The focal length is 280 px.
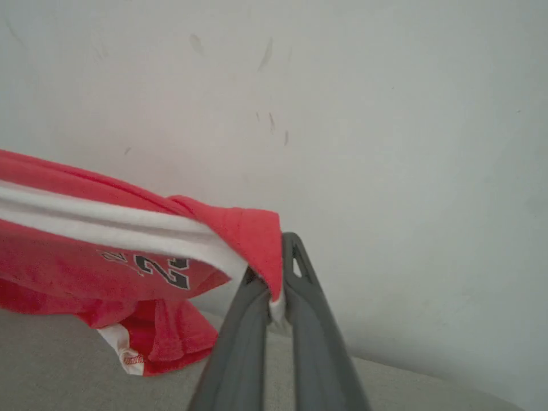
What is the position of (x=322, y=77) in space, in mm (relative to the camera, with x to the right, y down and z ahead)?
(41, -110, 247)

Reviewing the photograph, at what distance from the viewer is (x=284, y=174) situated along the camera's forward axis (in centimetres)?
30.5

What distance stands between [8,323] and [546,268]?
0.555 metres

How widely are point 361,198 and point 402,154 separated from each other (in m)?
0.060

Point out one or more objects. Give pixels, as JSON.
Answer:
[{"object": "shorts", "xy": [32, 252]}]

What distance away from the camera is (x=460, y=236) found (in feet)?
0.962

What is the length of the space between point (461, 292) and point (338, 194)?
208 millimetres

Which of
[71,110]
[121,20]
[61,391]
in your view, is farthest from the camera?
[71,110]

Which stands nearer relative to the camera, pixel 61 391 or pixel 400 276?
pixel 61 391

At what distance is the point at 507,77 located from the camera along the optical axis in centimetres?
21.4

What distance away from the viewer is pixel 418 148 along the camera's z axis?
257mm

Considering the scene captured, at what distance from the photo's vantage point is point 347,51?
0.232 meters

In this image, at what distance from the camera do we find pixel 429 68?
0.224m

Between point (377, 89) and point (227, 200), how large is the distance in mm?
199

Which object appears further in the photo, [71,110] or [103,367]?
[71,110]

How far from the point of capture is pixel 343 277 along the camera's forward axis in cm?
36.6

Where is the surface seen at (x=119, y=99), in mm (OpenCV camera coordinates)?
(-163, -112, 304)

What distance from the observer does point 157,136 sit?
0.317 meters
